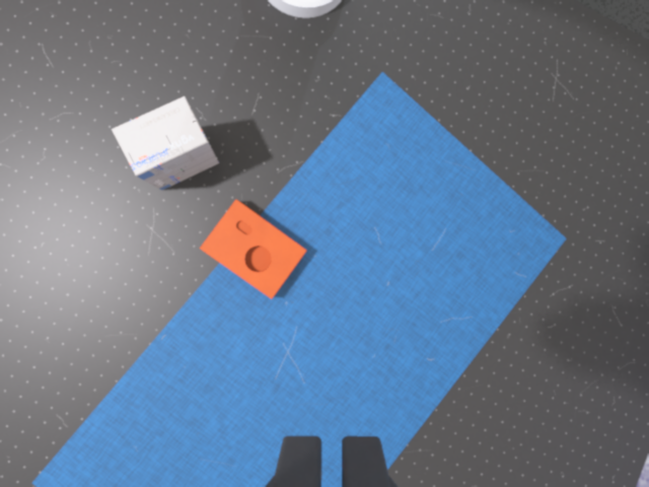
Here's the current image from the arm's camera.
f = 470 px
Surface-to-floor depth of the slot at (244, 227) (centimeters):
0.4
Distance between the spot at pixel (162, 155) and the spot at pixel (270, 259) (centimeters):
13.2
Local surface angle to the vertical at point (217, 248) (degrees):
90
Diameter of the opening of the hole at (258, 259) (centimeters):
2.3
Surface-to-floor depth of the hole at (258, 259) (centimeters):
1.1
